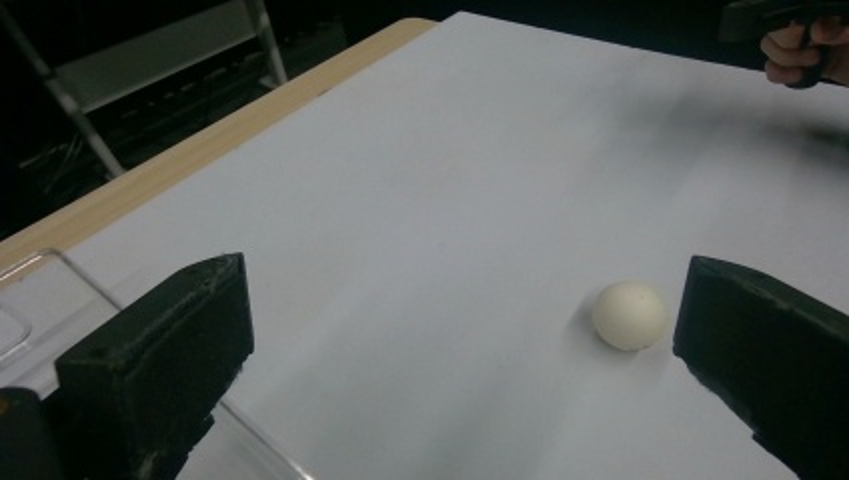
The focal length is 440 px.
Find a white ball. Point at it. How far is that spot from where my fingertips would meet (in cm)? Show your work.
Where the fingertips would meet: at (464, 264), depth ≈ 11.2 cm
White ball: at (629, 311), depth ≈ 24.0 cm
Ahead = object depth - fingertip depth = 24.0 - 11.2 = 12.8 cm
Right of the fingertips ≈ 10.5 cm
Down from the fingertips ≈ 3.3 cm
Total distance = √(ahead² + right² + down²) = √(12.8² + 10.5² + 3.3²) = 16.9 cm
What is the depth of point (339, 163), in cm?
39.7
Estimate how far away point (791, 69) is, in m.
0.337
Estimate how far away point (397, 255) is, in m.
0.317
